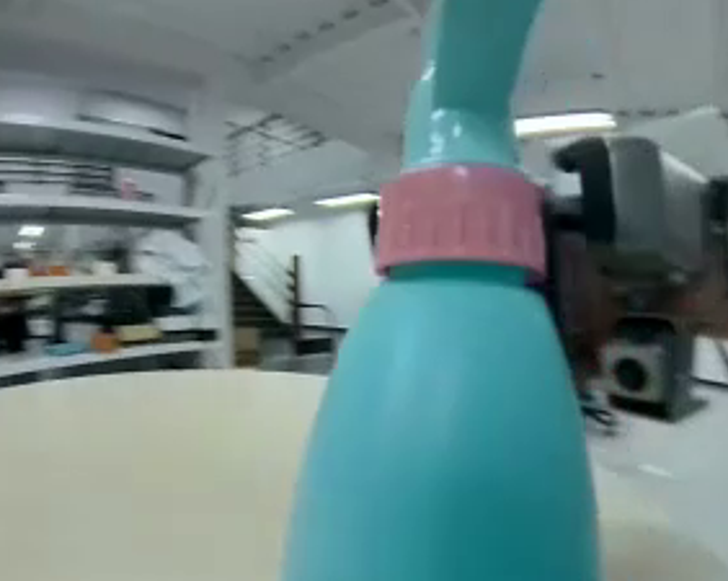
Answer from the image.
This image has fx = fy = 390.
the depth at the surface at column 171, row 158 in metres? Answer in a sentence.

Along the camera's viewing axis, the surface at column 171, row 158 is 2.7 m out.

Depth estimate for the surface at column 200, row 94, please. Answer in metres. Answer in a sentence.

The surface at column 200, row 94 is at a depth of 3.2 m.

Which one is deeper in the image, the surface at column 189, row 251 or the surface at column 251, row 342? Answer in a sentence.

Of the two, the surface at column 251, row 342 and the surface at column 189, row 251, the farther is the surface at column 251, row 342.

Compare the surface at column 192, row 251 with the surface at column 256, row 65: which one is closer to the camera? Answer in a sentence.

Looking at the surface at column 192, row 251 and the surface at column 256, row 65, the camera sits closer to the surface at column 192, row 251.

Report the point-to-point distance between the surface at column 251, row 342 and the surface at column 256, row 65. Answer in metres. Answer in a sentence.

The surface at column 251, row 342 and the surface at column 256, row 65 sit about 2.4 m from each other.

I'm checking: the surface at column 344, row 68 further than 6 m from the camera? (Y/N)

N

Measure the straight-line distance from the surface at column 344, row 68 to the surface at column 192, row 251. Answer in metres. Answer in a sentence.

The distance of the surface at column 344, row 68 from the surface at column 192, row 251 is about 2.0 m.

